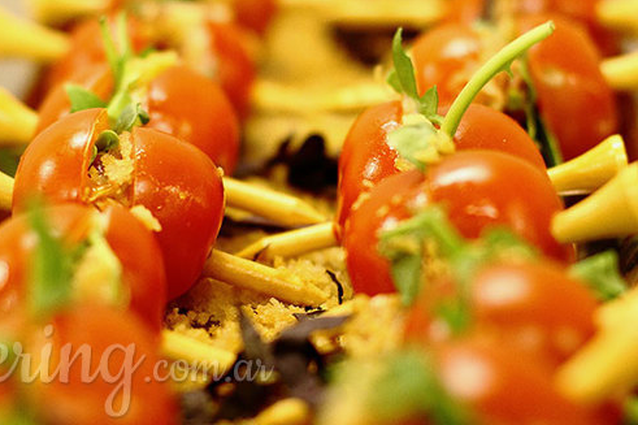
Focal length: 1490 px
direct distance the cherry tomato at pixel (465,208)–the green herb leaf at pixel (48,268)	68 mm
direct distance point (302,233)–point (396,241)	51 mm
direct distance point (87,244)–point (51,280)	17 mm
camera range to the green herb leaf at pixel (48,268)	214 mm
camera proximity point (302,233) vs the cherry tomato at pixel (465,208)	the cherry tomato at pixel (465,208)
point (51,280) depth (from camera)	214 mm
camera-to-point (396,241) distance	234 mm
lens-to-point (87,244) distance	230 mm
